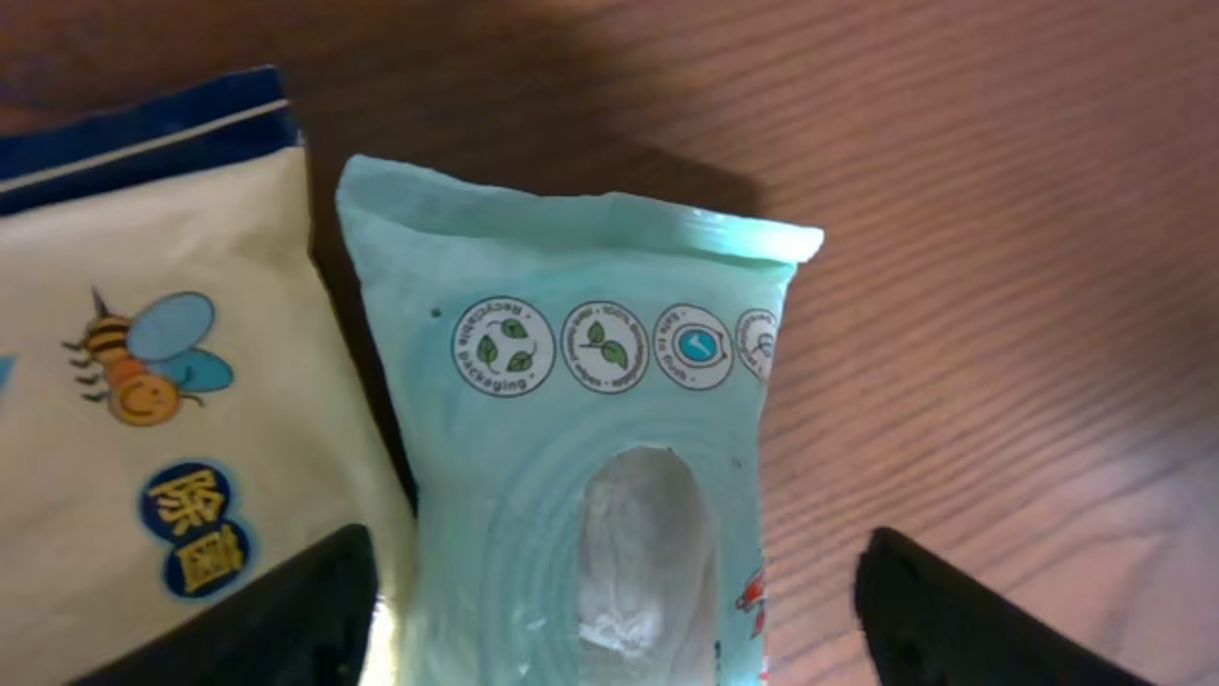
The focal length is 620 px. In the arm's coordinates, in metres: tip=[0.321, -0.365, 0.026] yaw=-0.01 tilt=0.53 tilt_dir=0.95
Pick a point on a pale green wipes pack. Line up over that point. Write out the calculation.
Pale green wipes pack: pixel (574, 313)
Where the gripper would land: (608, 563)
Offset right in the image ≈ -0.005 m
Offset up in the image ≈ 0.039 m
Image right, in the arm's axes = (cos(yaw), sin(yaw)) = (cos(-0.01), sin(-0.01)) = (1.000, -0.010)
Image up, in the arm's axes = (-sin(yaw), cos(yaw)) = (0.010, 1.000)
Move = offset right × image right + offset up × image up = -0.005 × (1.000, -0.010) + 0.039 × (0.010, 1.000) = (-0.005, 0.039) m
New position = tip + move = (0.321, -0.365) + (-0.005, 0.039) = (0.316, -0.326) m
Length of the move = √((-0.005)² + 0.039²) = 0.039 m
Already lined up (within 0.02 m)? 0.039 ≥ 0.02, so no
